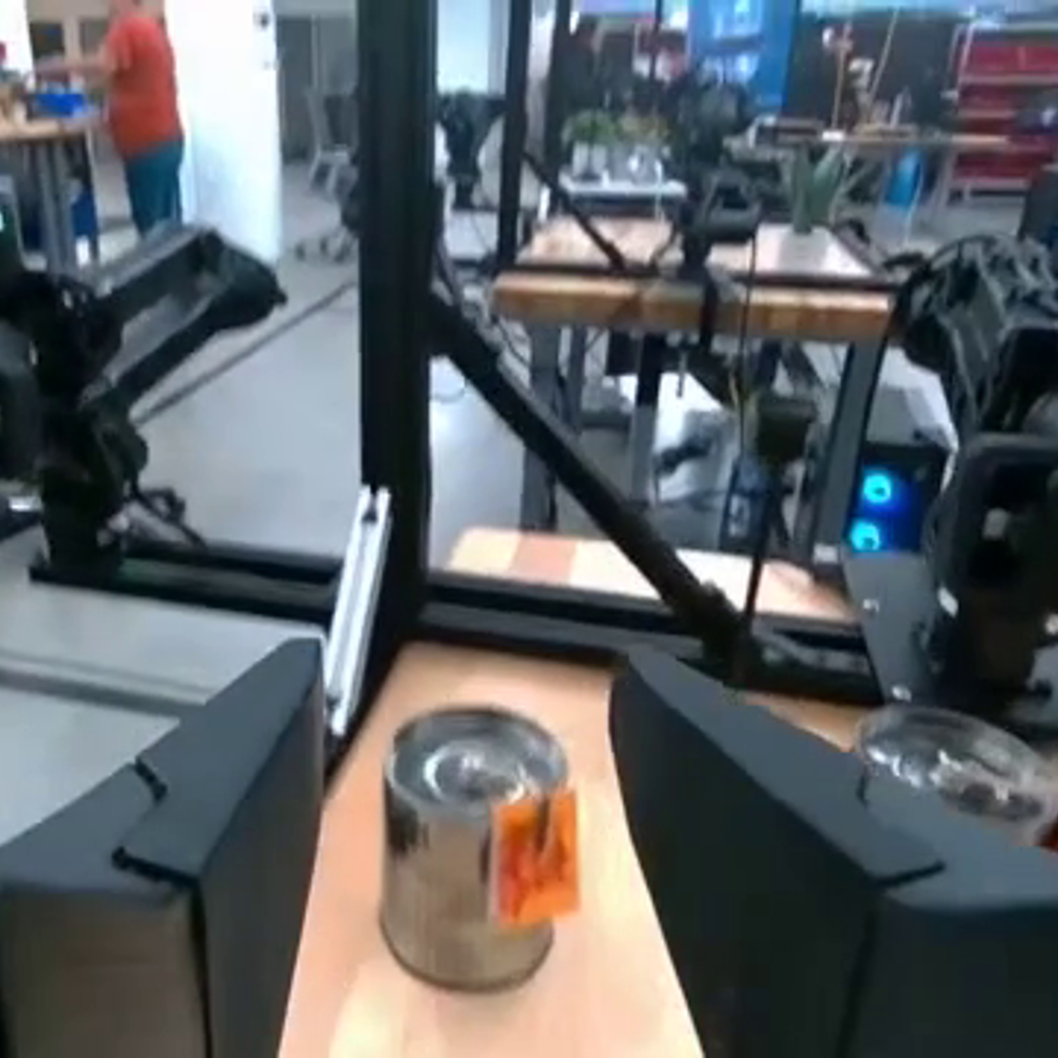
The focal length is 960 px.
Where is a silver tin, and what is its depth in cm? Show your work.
Location: (474, 759)
Endpoints: (467, 989), (478, 707)
Size in the image = √((478 − 467)² + (989 − 707)²) = 282 px
Actual size ≈ 11.3 cm
Distance from the camera = focal length × actual size / size in the image = 960 × 11.3 / 282 = 38.5 cm
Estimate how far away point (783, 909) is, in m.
0.069
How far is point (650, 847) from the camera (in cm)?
9.3
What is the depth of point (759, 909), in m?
0.073
